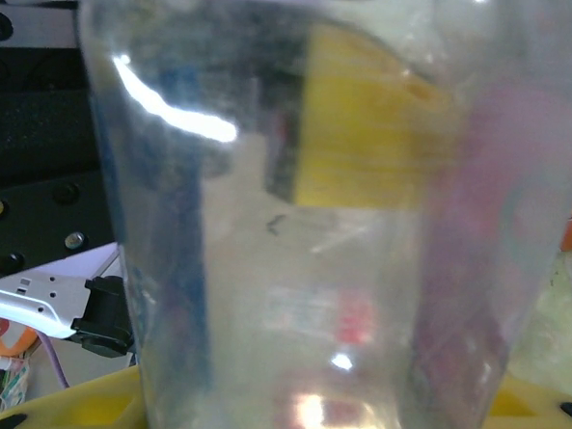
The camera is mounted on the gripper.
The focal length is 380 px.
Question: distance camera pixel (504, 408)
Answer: Close to 6.6 cm.

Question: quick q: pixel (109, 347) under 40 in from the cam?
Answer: yes

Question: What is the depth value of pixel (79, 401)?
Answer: It's 6.8 cm away.

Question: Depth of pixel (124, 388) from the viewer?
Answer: That's 7.1 cm.

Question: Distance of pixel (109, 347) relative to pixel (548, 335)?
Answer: Just about 44.2 cm.

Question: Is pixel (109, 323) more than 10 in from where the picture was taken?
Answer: yes

